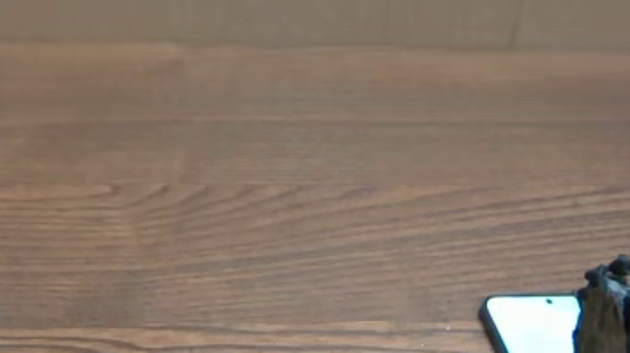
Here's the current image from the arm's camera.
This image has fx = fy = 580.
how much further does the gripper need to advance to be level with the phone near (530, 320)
15.2 cm in the pointing direction.
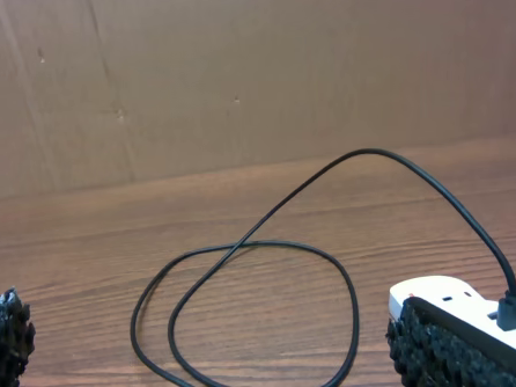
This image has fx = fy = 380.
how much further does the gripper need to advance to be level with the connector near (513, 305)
9.5 cm in the pointing direction.
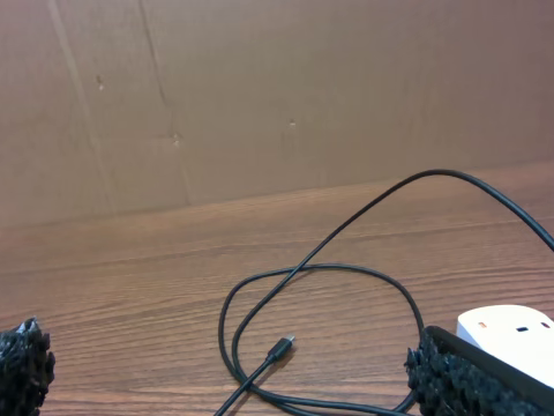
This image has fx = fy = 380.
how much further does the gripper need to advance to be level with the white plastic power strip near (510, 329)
14.2 cm in the pointing direction.
